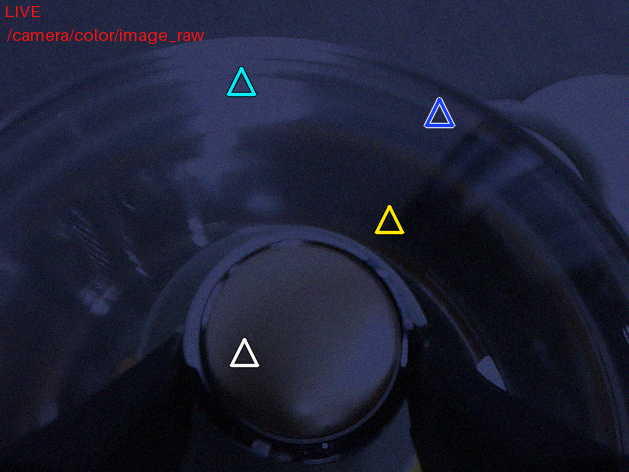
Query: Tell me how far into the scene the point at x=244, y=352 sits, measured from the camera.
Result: 10.4 centimeters
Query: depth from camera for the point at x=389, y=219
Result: 20.5 centimeters
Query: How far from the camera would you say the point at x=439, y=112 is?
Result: 19.7 centimeters
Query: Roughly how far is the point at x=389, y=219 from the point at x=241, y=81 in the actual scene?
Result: 6.8 centimeters
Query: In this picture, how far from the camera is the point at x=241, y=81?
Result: 19.4 centimeters
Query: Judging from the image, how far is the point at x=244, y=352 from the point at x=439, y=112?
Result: 12.3 centimeters
